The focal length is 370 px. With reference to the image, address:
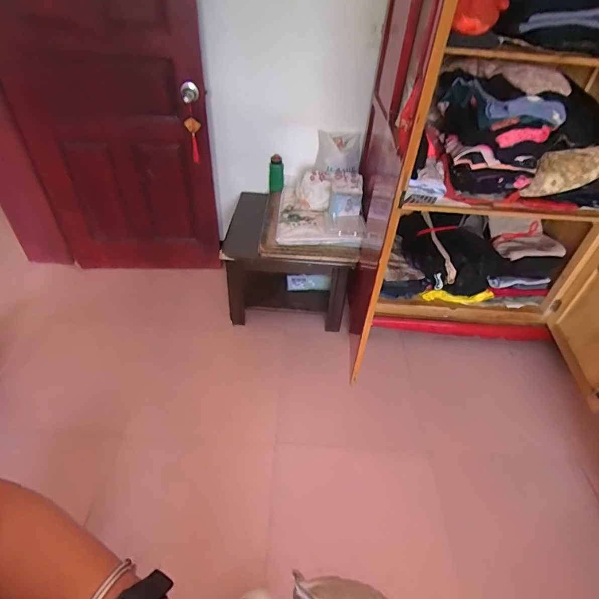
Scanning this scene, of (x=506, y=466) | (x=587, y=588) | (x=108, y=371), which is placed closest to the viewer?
(x=587, y=588)

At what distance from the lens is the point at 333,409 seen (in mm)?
1684

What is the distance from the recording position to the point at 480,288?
1.735 meters

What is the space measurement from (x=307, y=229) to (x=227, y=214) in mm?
591

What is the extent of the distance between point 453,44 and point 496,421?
5.039 feet

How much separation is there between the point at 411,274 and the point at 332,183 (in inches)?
21.19

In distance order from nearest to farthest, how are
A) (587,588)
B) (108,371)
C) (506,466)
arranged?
1. (587,588)
2. (506,466)
3. (108,371)

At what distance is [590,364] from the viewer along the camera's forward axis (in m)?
1.532

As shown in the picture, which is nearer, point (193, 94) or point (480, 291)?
point (193, 94)

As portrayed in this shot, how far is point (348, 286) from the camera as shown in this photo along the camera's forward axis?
5.595 ft

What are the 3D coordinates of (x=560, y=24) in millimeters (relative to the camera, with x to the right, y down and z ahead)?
(708, -746, 1017)

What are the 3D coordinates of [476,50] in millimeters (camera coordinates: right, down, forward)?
(497, -700, 1052)

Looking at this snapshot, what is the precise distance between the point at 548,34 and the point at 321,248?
965 mm

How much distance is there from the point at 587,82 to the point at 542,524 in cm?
177.8

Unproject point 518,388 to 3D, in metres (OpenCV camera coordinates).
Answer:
(1.041, 0.422, 1.783)

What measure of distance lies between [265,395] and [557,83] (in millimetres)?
1649

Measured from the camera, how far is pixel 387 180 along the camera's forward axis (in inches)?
55.64

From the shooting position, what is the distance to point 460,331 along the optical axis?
1853 mm

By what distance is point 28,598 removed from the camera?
271 mm

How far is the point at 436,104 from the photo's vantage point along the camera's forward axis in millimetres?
1534

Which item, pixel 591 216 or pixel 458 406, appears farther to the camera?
pixel 458 406

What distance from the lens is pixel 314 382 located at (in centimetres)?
182.0

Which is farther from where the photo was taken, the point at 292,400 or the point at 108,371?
the point at 108,371
